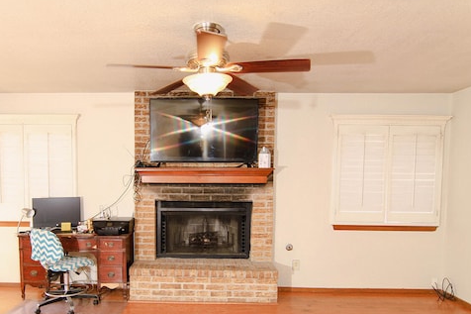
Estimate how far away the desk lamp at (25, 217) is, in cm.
389.1
